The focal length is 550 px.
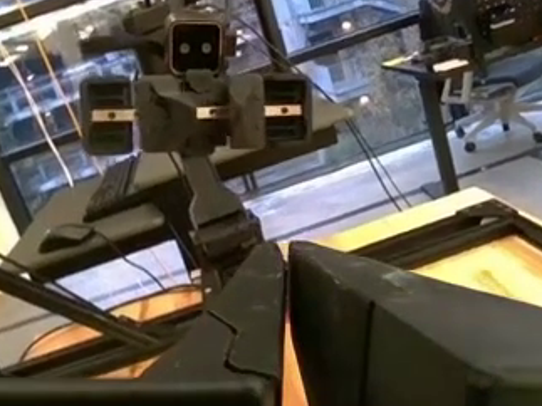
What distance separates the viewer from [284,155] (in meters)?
1.08

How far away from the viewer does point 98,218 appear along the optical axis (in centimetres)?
115.6

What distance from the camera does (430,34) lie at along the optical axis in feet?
11.08

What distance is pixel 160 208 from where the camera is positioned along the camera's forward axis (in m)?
1.10

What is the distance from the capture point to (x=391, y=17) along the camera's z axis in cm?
356.9

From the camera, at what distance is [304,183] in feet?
12.19

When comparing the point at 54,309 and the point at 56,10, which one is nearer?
the point at 54,309

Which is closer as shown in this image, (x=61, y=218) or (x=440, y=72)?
(x=61, y=218)

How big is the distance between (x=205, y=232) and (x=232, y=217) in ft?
0.13

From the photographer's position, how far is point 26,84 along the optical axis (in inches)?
133.63

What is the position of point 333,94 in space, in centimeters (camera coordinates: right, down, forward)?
(41.0, -72.8, 362.6)

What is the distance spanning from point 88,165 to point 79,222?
8.507ft

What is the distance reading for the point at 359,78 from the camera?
11.820 ft

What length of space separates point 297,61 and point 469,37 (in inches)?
56.90

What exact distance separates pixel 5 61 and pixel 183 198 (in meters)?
2.92

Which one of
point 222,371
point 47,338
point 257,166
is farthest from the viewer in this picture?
point 257,166

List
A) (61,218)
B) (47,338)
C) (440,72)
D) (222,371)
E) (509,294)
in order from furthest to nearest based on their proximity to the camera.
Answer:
1. (440,72)
2. (61,218)
3. (47,338)
4. (509,294)
5. (222,371)

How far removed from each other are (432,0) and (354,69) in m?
0.62

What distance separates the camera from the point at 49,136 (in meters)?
3.48

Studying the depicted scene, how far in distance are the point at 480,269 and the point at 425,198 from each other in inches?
95.07

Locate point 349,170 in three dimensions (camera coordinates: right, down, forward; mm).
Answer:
(528, -227, 3717)

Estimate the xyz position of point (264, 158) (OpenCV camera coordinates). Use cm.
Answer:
(-1.5, -8.9, 107.2)

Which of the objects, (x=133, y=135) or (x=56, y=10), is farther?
(x=56, y=10)
